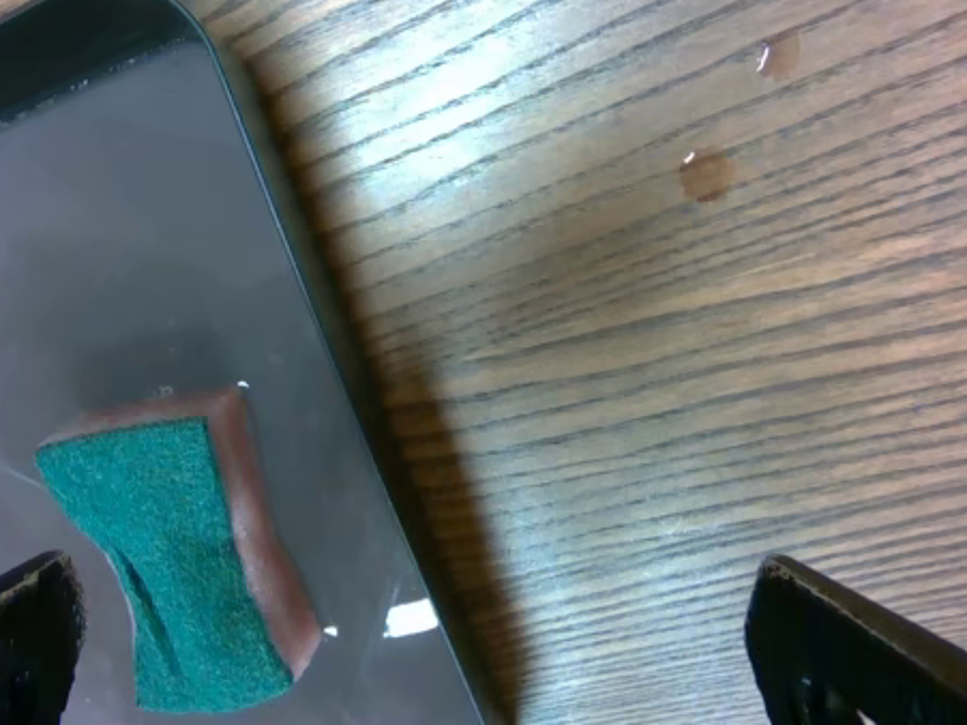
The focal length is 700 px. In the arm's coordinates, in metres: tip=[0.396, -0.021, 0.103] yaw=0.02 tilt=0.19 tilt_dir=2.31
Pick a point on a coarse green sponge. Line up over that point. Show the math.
Coarse green sponge: pixel (134, 485)
Going straight down, the gripper lands at: (462, 353)
Error right in the image: about -0.089 m
Error up in the image: about -0.034 m
Image right, in the arm's axes = (cos(yaw), sin(yaw)) = (cos(0.02), sin(0.02)) = (1.000, 0.020)
Image up, in the arm's axes = (-sin(yaw), cos(yaw)) = (-0.020, 1.000)
Move = error right * image right + error up * image up = -0.089 * (1.000, 0.020) + (-0.034) * (-0.020, 1.000) = (-0.088, -0.036) m
Goal = tip + move = (0.396, -0.021) + (-0.088, -0.036) = (0.308, -0.057) m
Length of the move = sqrt((-0.088)^2 + (-0.036)^2) = 0.095 m
Lined up before moving (within 0.02 m)? 0.095 >= 0.02, so no
